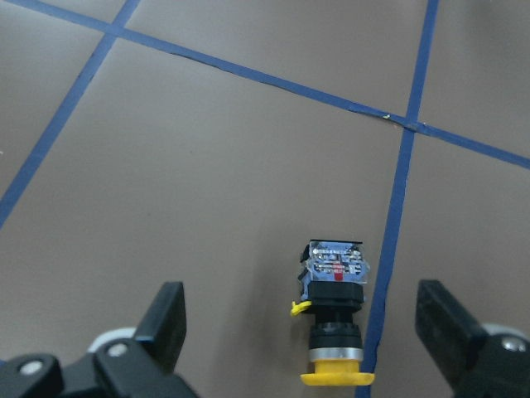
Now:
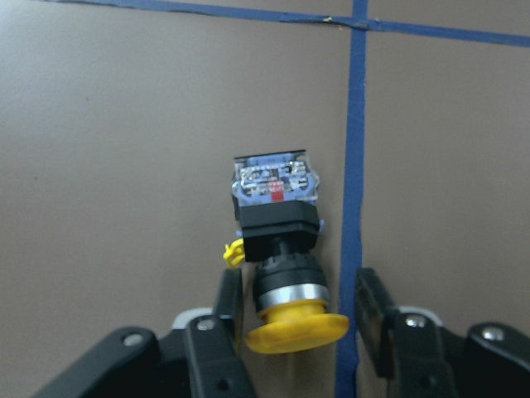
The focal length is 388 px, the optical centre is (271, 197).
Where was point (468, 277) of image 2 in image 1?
hidden
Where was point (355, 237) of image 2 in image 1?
[381, 307]
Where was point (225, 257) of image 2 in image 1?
[292, 312]
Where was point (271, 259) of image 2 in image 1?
[329, 324]
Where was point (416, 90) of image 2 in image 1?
[444, 194]
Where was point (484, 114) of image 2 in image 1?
[491, 224]
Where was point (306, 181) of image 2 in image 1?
[360, 268]
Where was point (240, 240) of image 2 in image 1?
[306, 303]
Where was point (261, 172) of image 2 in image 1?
[329, 254]
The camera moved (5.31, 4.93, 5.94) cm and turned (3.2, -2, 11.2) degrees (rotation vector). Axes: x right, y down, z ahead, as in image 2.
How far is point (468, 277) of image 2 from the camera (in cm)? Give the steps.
In image 1: hidden, so can't triangulate
Depth by eye: about 17.4 cm
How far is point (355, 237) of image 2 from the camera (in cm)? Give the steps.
In image 1: (381, 307)
Lens distortion: small
Without the rotation = (381, 307) rotated by (-3.2, 2, -11.2) degrees = (420, 306)
Shift in y = 306 - 237 = 69 px
Pixels from centre = 306 - 197 = 109 px
Depth = (focal length * move down - pixels from centre * move ahead) / shift = (388 * 4.93 - 109 * 5.94) / 69 = (1912.84 - 647.46) / 69 = 1265.38 / 69 = 18.3 cm
